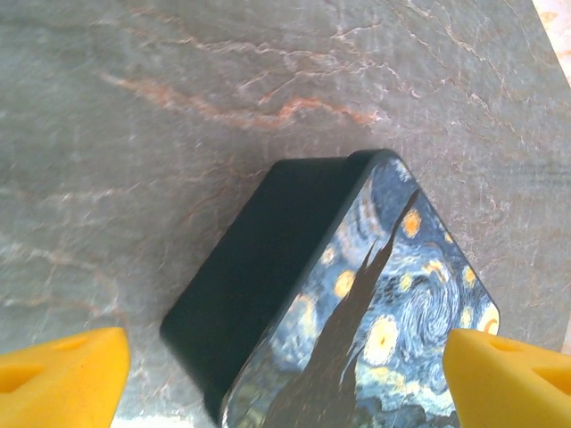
Operator: Which sits closer to the camera, pixel <539, 198> or the tin at <268, 267>, in this frame? Answer in a sentence.
Robot: Between pixel <539, 198> and the tin at <268, 267>, the one that comes first in depth is the tin at <268, 267>.
Operator: Range to pixel <521, 117> in mm? Answer in a sentence.
Robot: Looking through the camera, pixel <521, 117> is about 394 millimeters away.
Operator: whats closer to the camera pixel <536, 234> or pixel <483, 254>
Answer in a sentence.
Robot: Between pixel <536, 234> and pixel <483, 254>, the one closer to the camera is pixel <483, 254>.
Operator: please estimate depth for pixel <444, 247>
In mm, please. Answer in a sentence.
Robot: The distance from the camera to pixel <444, 247> is 181 millimeters.
Operator: what is distance of pixel <266, 226> to the camera
In mm, please. Answer in a sentence.
Robot: Along the camera's viewing axis, pixel <266, 226> is 166 millimeters out.
Operator: Judging from the image, how far is pixel <266, 226> from the tin at <268, 267> in mm? Answer in a sentence.
Robot: The 3D distance between pixel <266, 226> and the tin at <268, 267> comes to 27 millimeters.
